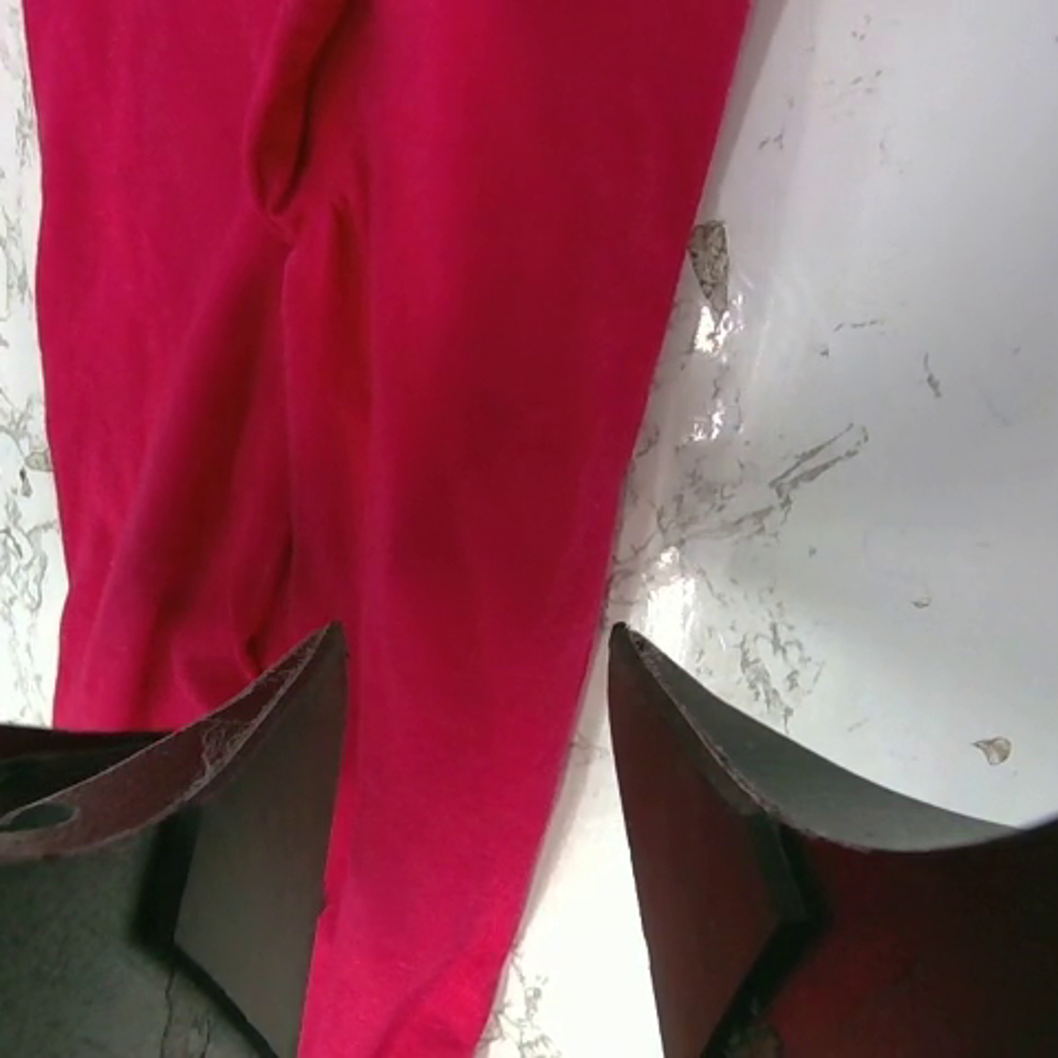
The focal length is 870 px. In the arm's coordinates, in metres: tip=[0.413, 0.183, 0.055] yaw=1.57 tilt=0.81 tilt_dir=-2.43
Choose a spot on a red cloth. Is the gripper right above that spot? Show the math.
Red cloth: at (362, 243)
Spot straight below the gripper: (566, 596)
Error right in the image ≈ -0.042 m
Error up in the image ≈ 0.068 m
Image right, in the arm's axes = (cos(yaw), sin(yaw)) = (cos(1.57), sin(1.57)) = (0.001, 1.000)
Image up, in the arm's axes = (-sin(yaw), cos(yaw)) = (-1.000, 0.001)
Move = error right × image right + error up × image up = -0.042 × (0.001, 1.000) + 0.068 × (-1.000, 0.001) = (-0.068, -0.042) m
New position = tip + move = (0.413, 0.183) + (-0.068, -0.042) = (0.345, 0.141) m
Distance to move = √((-0.068)² + (-0.042)²) = 0.080 m
Lined up (within 0.02 m)? 0.080 ≥ 0.02, so no
